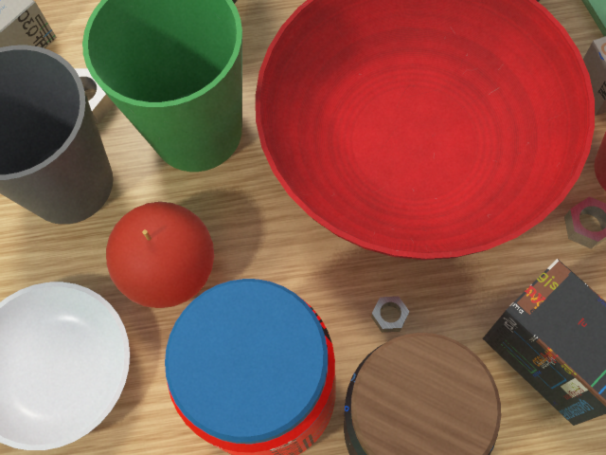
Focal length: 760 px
<question>Which is the closer of the two, the nut at <393, 303> or the jar at <252, 369>?</question>
<answer>the jar</answer>
<question>Is the surface at <43, 170> or the bowl at <425, 120> the nearer one?</question>
<answer>the surface at <43, 170></answer>
<question>What's the distance to the cup at <172, 68> from the camera position? No need to be exact.</question>
<answer>approximately 489 millimetres</answer>
